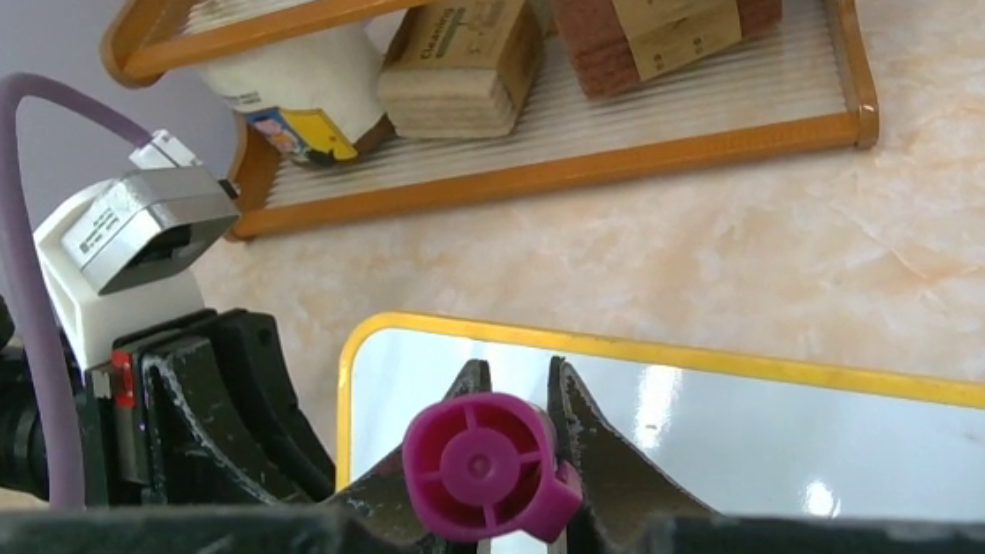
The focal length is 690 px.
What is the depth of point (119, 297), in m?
0.240
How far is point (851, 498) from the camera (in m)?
0.185
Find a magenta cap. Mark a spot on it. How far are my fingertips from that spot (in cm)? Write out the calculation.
Where the fingertips would meet: at (526, 376), depth: about 14.9 cm
Magenta cap: at (479, 452), depth: about 7.3 cm
Ahead = object depth - fingertip depth = 7.3 - 14.9 = -7.6 cm
Right of the fingertips: about -0.3 cm
Down from the fingertips: about -0.2 cm
Straight-line distance = sqrt(ahead^2 + right^2 + down^2) = sqrt((-7.6)^2 + (-0.3)^2 + (-0.2)^2) = 7.6 cm
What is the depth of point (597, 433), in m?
0.106
